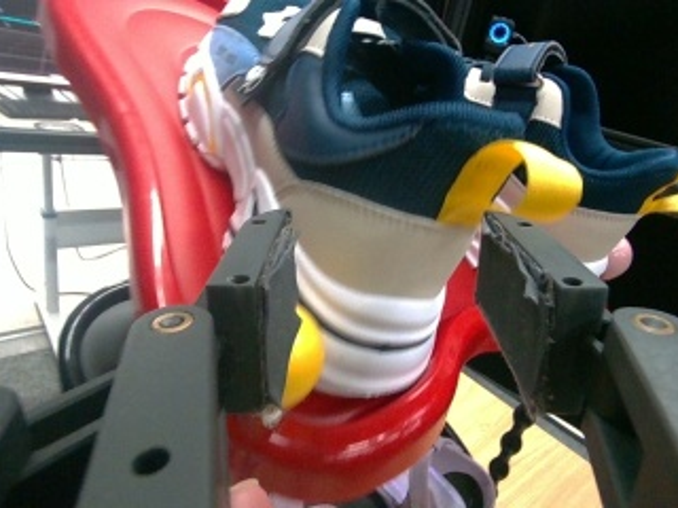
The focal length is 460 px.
> Next, the distance between the yellow knob at pixel 306,354 and the spot at pixel 62,229.
Roughly 1687 mm
> What is the depth value of the yellow knob at pixel 306,354?
Roughly 135 mm
> Check which of the spot at pixel 577,299 and the spot at pixel 445,204 is farther from the camera.
The spot at pixel 445,204
